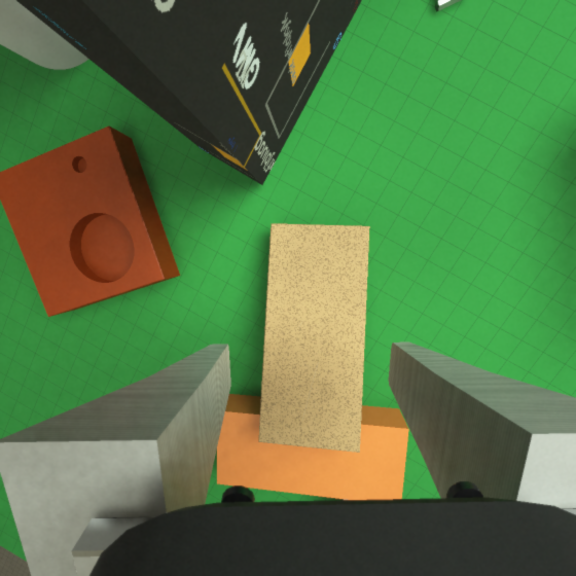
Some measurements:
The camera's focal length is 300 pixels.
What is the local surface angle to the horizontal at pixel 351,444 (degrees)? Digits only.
11

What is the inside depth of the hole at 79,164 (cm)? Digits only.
0.4

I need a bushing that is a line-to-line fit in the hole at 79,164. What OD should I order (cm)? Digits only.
0.9

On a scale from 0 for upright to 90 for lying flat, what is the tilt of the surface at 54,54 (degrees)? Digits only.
4

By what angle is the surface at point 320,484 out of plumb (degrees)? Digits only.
90

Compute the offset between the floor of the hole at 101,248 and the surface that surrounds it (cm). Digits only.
0.9

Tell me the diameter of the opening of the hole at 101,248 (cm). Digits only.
4.2

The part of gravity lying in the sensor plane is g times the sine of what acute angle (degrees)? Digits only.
10

